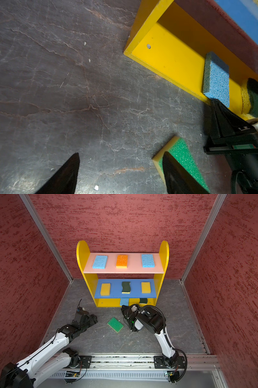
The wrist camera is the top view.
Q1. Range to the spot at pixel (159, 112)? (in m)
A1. About 0.225 m.

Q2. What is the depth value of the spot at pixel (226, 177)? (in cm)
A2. I'd say 27.9 cm.

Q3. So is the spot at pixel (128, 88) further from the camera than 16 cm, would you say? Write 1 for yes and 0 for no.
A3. 1

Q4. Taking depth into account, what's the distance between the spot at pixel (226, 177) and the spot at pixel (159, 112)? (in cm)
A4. Close to 23.3 cm.

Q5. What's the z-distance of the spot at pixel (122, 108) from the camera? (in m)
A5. The camera is 0.191 m from the spot at pixel (122, 108).

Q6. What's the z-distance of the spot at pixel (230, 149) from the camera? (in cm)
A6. About 21.5 cm from the camera.

